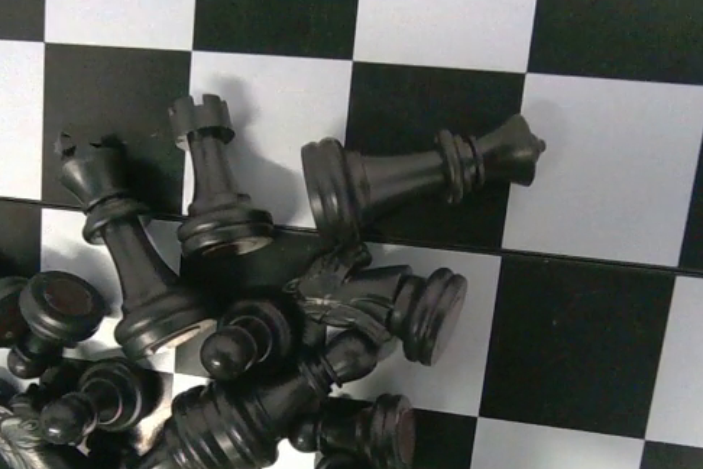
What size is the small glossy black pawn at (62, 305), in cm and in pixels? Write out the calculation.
Real size ≈ 2.0 cm
Endpoints: (15, 344), (89, 284)
Size in the image = sqrt((89 - 15)^2 + (344 - 284)^2) = 95 px
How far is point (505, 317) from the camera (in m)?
0.108
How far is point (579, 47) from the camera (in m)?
0.099
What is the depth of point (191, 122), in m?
0.100
